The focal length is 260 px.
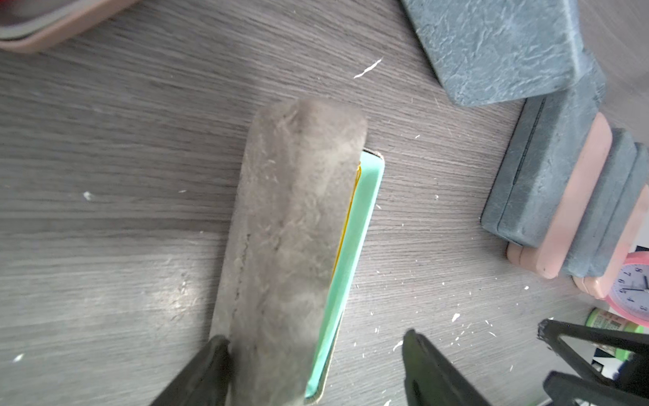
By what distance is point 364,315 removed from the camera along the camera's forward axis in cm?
20.3

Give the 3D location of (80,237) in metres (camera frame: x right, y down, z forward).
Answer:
(-0.106, 0.014, 0.108)

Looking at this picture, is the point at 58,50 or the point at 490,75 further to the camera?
the point at 490,75

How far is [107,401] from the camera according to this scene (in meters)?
0.125

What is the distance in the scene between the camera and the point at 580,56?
0.431ft

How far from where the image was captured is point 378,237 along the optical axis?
7.63 inches

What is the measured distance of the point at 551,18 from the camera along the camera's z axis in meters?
0.120

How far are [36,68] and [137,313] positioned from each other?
0.105 metres

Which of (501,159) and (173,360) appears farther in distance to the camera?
(501,159)

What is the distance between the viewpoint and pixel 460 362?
11.50 inches

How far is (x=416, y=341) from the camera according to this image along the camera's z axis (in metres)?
0.091

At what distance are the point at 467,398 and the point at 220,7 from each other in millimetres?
164

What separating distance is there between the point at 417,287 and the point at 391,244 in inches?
2.16

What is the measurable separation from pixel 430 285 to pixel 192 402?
214 mm

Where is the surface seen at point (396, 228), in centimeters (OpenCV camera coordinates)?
(5.5, 1.8, 20.1)

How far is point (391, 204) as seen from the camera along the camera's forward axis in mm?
193

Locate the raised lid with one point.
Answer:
(288, 241)
